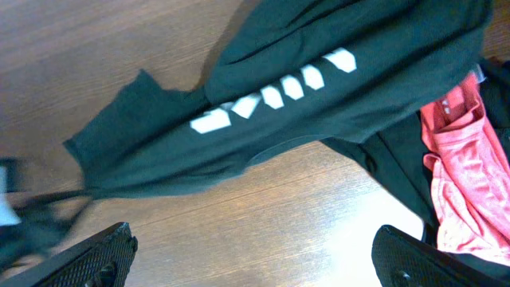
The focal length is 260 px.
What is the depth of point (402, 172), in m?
0.378
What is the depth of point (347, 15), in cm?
38.8
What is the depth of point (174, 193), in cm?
40.9
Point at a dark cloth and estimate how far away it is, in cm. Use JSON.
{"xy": [146, 156], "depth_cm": 39.6}
